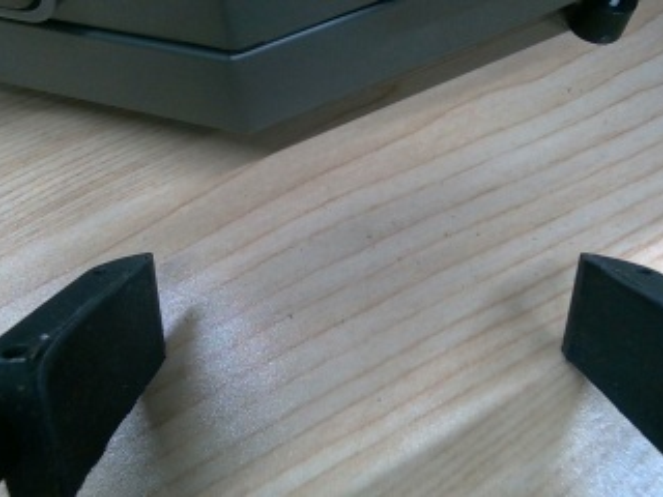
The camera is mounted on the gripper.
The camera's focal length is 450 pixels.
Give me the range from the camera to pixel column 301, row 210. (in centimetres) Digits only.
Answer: 15.4
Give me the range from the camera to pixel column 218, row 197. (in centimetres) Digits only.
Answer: 15.1
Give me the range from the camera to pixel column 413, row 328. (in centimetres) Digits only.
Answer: 12.9
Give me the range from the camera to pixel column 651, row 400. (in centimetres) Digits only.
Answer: 8.0
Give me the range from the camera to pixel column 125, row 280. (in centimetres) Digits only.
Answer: 7.9
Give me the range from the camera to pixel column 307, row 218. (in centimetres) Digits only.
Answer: 15.2
